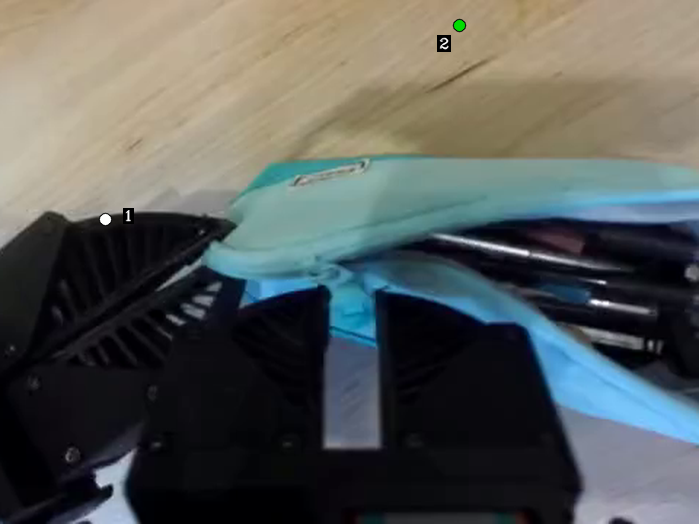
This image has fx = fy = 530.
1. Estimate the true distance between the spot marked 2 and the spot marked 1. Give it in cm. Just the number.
18.2
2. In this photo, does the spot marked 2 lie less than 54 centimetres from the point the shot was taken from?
yes
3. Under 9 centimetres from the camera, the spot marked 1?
no
